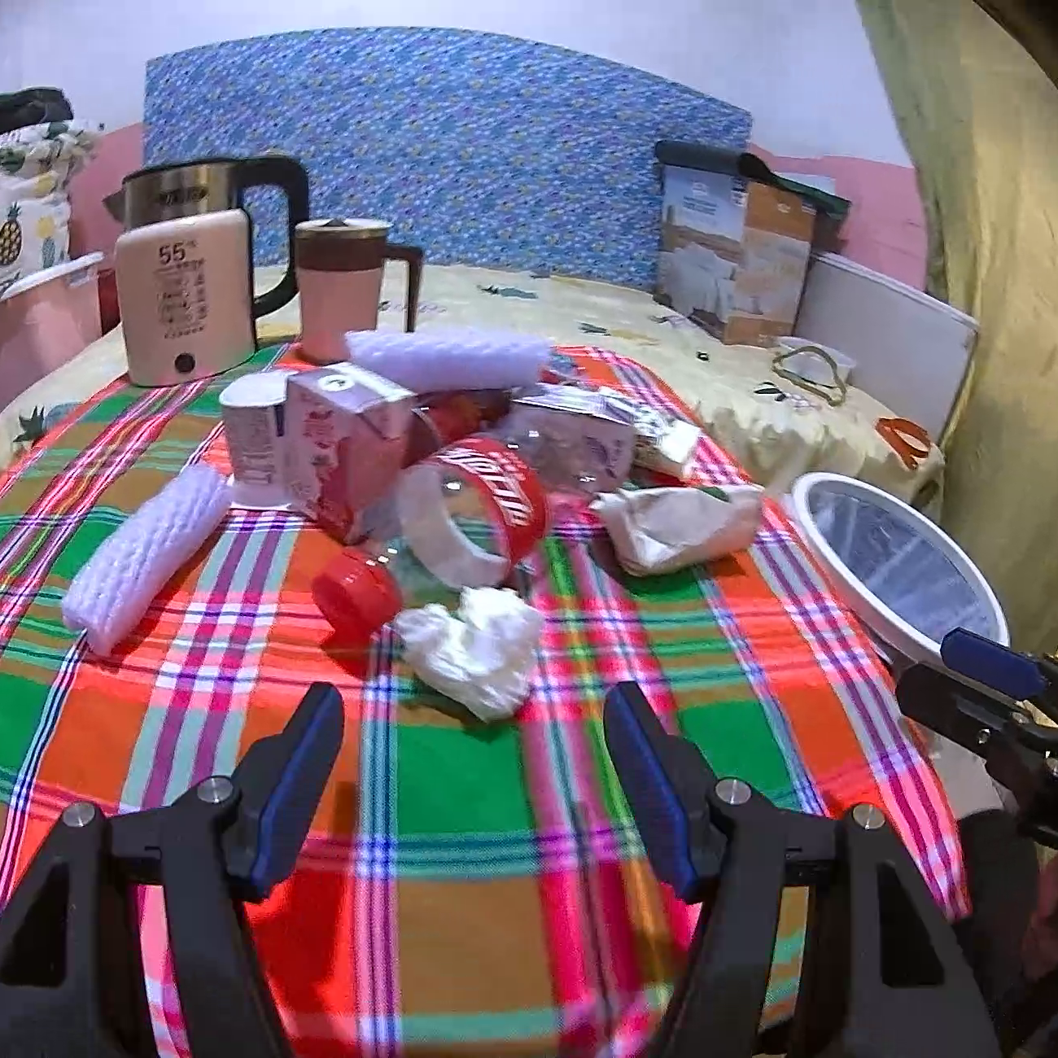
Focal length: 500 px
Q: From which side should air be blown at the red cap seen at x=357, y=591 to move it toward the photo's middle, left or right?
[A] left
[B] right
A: [A]
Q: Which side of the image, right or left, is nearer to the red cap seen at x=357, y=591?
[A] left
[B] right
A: [A]
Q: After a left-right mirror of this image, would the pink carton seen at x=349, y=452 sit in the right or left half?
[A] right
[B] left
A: [A]
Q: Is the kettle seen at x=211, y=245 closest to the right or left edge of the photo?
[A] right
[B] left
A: [B]
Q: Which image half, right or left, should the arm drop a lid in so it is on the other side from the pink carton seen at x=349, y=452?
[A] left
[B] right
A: [B]
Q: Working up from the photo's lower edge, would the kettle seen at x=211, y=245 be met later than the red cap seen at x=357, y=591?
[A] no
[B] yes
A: [B]
